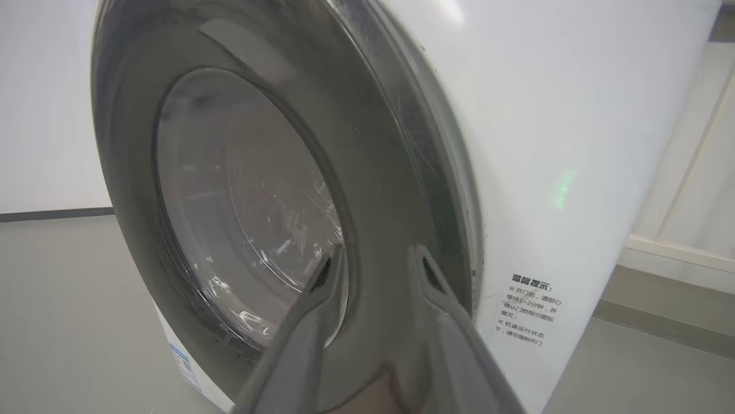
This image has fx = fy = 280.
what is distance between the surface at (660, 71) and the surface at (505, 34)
about 69 millimeters
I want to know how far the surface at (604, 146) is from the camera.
about 133 millimeters
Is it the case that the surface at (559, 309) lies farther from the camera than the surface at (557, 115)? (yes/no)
yes
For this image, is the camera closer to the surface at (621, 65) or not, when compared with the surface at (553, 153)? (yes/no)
yes
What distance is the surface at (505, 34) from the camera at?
about 139 millimeters
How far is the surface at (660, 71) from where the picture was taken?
about 113 millimeters
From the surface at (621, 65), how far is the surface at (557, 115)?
about 30 millimeters
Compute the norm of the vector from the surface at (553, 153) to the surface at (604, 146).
about 22 millimeters
